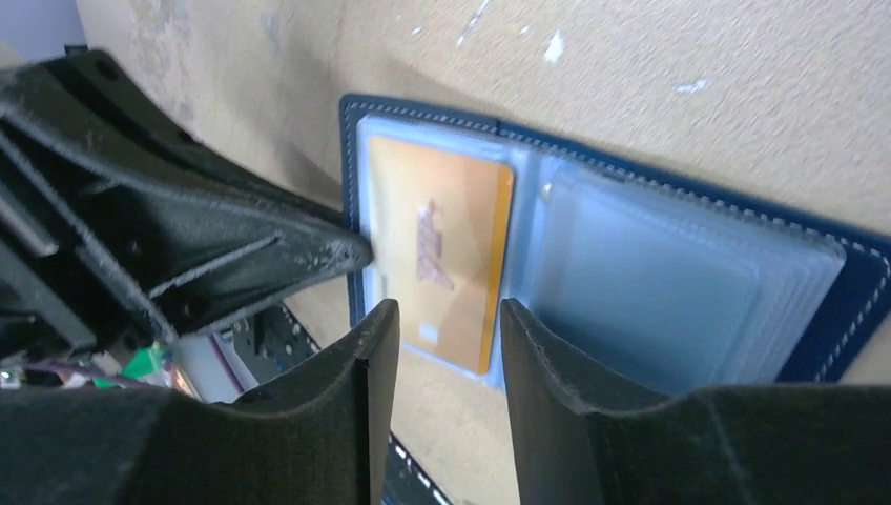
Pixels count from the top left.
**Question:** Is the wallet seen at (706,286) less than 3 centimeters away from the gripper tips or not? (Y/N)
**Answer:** N

